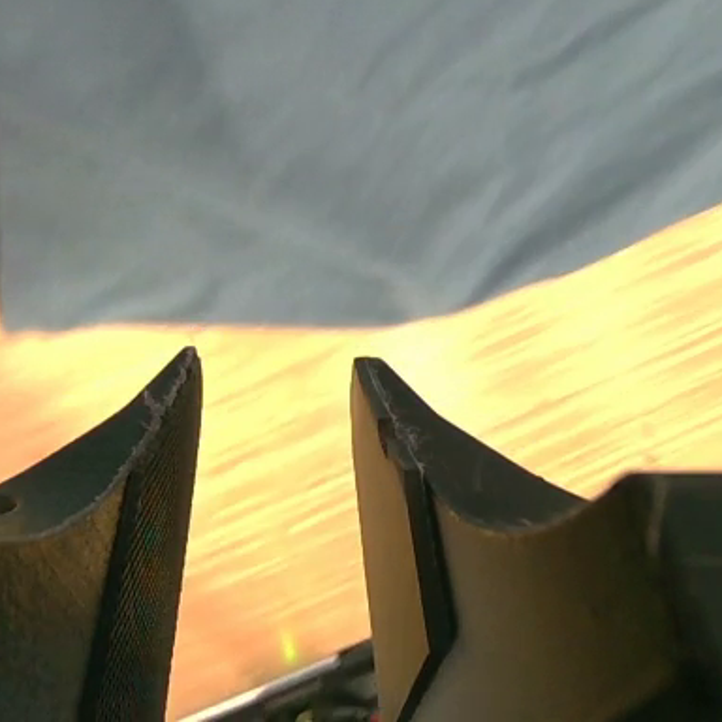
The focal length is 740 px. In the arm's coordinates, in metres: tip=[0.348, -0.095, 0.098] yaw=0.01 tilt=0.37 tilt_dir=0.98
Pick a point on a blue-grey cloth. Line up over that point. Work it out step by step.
Blue-grey cloth: at (309, 72)
Where the gripper would land: (220, 182)
Gap right in the picture ≈ 0.026 m
Gap up in the picture ≈ 0.032 m
Picture right, in the arm's axes = (cos(yaw), sin(yaw)) = (cos(0.01), sin(0.01)) = (1.000, 0.010)
Picture up, in the arm's axes = (-sin(yaw), cos(yaw)) = (-0.010, 1.000)
Move = gap right × picture right + gap up × picture up = 0.026 × (1.000, 0.010) + 0.032 × (-0.010, 1.000) = (0.026, 0.032) m
Goal = tip + move = (0.348, -0.095) + (0.026, 0.032) = (0.374, -0.063) m
Distance to move = √(0.026² + 0.032²) = 0.041 m
Lined up before the move (within 0.02 m)? 0.041 ≥ 0.02, so no
